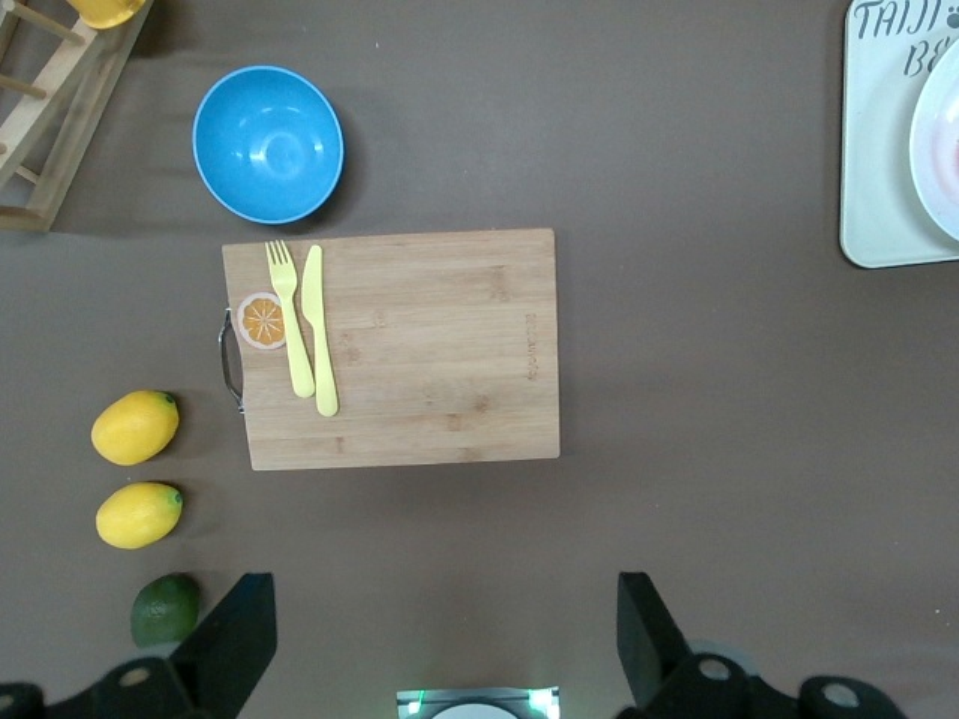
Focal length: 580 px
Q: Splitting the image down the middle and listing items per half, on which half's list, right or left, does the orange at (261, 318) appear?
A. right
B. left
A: B
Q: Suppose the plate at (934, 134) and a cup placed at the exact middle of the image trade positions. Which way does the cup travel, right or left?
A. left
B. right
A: B
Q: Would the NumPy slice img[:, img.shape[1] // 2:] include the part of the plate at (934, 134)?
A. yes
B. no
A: A
